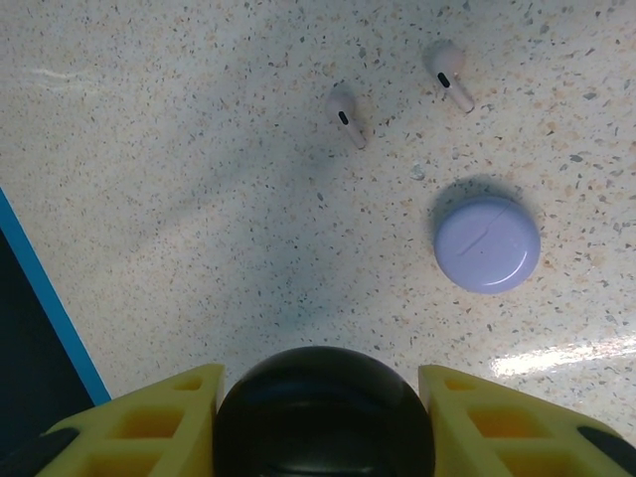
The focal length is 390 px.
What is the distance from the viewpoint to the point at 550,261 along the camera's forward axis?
0.191 meters

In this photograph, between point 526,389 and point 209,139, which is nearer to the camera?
point 526,389

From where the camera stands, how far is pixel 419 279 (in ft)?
0.748

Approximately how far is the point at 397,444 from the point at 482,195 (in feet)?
0.508

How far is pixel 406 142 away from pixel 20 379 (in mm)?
543

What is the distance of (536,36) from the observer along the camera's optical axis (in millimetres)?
170

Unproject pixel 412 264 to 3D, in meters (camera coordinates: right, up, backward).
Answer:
(0.055, -0.013, -0.228)

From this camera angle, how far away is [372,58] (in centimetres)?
20.7

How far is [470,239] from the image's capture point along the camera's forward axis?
188mm

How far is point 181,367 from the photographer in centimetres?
37.6

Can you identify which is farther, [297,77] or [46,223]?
[46,223]

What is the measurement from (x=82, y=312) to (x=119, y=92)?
0.268 metres

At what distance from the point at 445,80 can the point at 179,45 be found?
191 mm

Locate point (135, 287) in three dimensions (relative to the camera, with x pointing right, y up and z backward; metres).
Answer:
(-0.179, -0.044, -0.378)

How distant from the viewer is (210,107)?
0.271 metres

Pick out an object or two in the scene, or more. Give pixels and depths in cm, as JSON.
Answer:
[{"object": "purple case", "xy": [487, 243], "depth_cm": 18.5}]

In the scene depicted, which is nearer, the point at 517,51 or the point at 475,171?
the point at 517,51

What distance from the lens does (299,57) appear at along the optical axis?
228 mm
